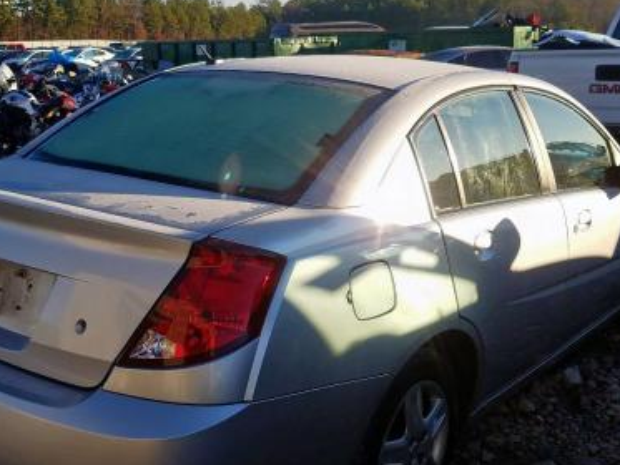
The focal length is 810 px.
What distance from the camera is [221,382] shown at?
78.8 inches

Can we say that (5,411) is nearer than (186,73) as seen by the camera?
Yes

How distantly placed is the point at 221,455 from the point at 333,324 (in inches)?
18.3

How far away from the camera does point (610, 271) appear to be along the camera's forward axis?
4.04 m

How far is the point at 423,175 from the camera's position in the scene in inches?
108

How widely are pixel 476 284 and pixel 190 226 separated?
1.14m

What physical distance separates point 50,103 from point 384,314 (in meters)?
12.1

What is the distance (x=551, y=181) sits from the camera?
139 inches

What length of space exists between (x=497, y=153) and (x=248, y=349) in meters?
1.63

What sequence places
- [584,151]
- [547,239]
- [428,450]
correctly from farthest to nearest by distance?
[584,151] → [547,239] → [428,450]

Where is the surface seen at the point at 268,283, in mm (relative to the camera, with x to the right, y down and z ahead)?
(-109, 132, 2097)

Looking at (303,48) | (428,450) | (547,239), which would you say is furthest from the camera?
(303,48)

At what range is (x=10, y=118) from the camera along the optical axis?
506 inches

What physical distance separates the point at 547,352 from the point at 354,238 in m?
1.61

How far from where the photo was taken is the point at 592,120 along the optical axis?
413cm

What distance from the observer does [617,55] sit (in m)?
7.54

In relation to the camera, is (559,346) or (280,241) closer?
(280,241)

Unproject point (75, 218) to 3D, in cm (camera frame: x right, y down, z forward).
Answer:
(-65, -4, 221)

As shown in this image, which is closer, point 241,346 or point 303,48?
point 241,346

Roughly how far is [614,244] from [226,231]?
255cm

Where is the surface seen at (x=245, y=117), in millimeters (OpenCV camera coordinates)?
(-237, -422, 2936)

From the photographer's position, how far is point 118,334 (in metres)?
2.06

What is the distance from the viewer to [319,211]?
7.80ft
